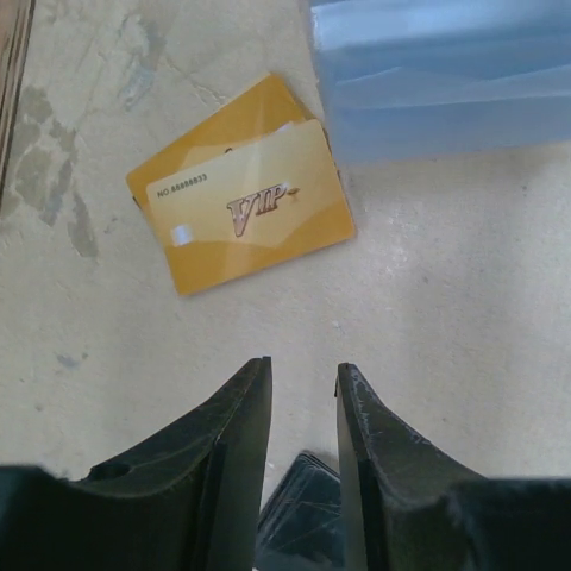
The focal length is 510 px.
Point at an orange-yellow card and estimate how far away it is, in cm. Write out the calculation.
Pixel: (250, 208)
Opposite edges: (159, 237), (337, 175)
Size in the image = √((337 - 159)² + (237 - 175)²) = 188 px
Physical size ≈ 8.6 cm
Distance = focal length · physical size / size in the image = 510 · 8.6 / 188 = 23.3 cm
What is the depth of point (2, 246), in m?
0.26
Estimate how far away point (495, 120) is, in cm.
16.2
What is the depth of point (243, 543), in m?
0.09
